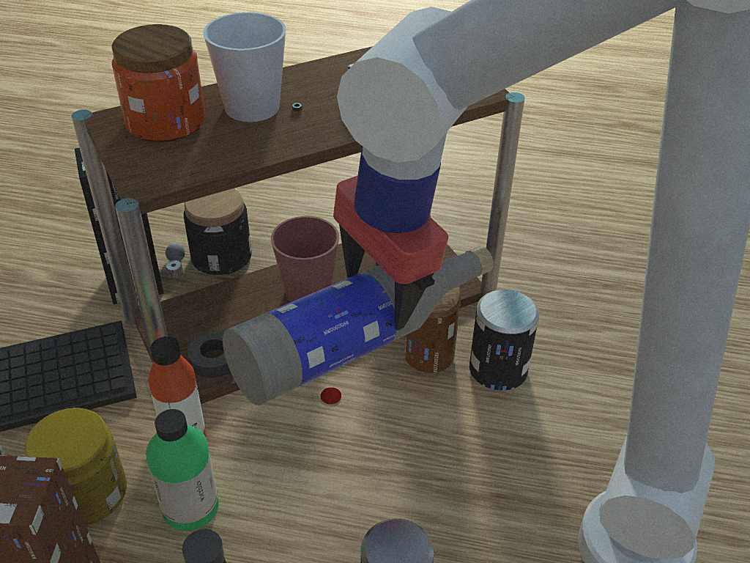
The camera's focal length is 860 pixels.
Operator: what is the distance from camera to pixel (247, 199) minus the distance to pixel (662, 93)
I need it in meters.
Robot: -0.255 m
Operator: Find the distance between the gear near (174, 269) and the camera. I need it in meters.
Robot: 1.201 m
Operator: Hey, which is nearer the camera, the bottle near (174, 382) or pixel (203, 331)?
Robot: the bottle near (174, 382)
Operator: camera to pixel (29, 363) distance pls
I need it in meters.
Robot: 1.069 m
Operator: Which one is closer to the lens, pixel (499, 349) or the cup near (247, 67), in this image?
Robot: the cup near (247, 67)
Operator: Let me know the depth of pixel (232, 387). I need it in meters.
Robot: 1.054 m
